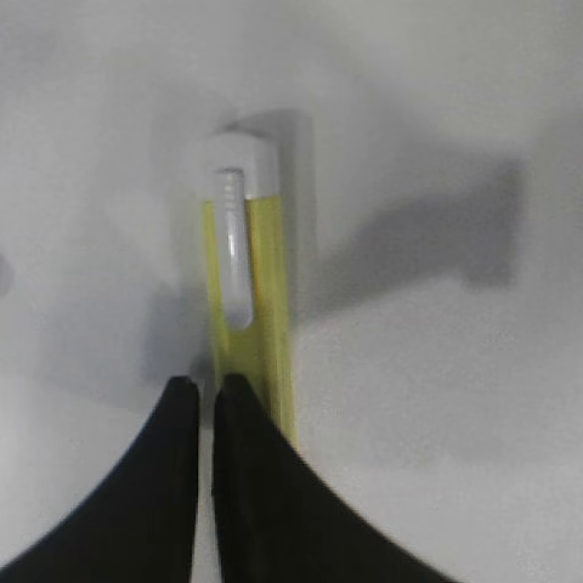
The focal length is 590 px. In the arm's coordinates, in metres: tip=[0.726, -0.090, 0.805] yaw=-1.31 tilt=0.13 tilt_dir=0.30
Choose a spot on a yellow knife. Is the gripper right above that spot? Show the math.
Yellow knife: pixel (250, 293)
Spot straight below the gripper: (200, 375)
Gap right in the image ≈ 0.011 m
Gap up in the image ≈ 0.020 m
Image right, in the arm's axes = (cos(yaw), sin(yaw)) = (cos(-1.31), sin(-1.31)) = (0.258, -0.966)
Image up, in the arm's axes = (-sin(yaw), cos(yaw)) = (0.966, 0.258)
Move = gap right · image right + gap up · image up = 0.011 · (0.258, -0.966) + 0.020 · (0.966, 0.258) = (0.022, -0.005) m
Goal = tip + move = (0.726, -0.090) + (0.022, -0.005) = (0.748, -0.095) m
Distance to move = √(0.022² + (-0.005)²) = 0.023 m
Lined up (within 0.02 m)? 0.023 ≥ 0.02, so no
